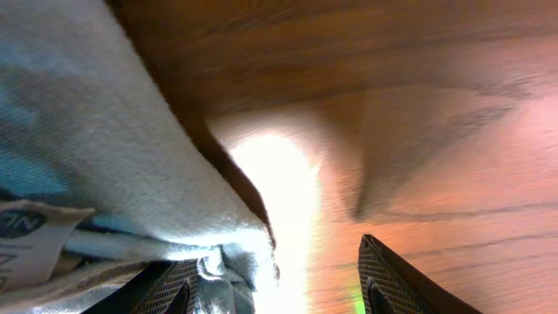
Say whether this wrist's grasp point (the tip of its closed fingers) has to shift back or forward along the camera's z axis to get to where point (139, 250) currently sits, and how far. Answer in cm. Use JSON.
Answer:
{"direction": "back", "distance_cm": 1.8}

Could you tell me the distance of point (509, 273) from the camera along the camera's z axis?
141mm

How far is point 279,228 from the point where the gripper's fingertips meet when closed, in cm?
1.1

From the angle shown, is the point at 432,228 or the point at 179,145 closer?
the point at 179,145

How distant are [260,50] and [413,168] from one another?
0.063 metres

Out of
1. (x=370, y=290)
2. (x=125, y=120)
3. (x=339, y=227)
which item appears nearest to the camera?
(x=125, y=120)

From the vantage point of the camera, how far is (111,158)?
0.066m

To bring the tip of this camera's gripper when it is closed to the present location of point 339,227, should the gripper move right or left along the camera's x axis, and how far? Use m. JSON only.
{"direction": "right", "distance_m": 0.024}

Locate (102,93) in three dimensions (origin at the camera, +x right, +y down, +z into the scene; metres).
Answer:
(-0.037, -0.013, 0.060)

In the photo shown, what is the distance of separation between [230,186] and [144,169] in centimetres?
2.6

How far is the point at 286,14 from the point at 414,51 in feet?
0.111

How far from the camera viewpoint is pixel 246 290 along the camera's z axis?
0.109 meters

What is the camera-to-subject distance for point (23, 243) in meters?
0.068

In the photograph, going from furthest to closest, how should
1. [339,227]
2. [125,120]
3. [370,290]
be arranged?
[339,227], [370,290], [125,120]

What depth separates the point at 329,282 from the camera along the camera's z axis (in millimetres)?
126

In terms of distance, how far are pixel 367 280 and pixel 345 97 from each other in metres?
0.056

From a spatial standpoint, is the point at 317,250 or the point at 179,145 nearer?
the point at 179,145

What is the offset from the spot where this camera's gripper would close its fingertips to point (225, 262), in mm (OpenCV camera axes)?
(-18, 3, 5)

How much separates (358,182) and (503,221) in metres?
0.072

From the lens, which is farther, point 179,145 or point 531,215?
point 531,215

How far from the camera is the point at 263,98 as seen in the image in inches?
2.87

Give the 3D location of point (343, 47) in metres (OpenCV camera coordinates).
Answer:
(0.016, -0.026, 0.068)

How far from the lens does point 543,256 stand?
0.135 meters

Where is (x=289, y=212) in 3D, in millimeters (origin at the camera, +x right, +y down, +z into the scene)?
(4, 19, 98)

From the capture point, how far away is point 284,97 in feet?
0.241

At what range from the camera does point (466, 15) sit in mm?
67

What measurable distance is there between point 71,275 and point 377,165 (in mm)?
92
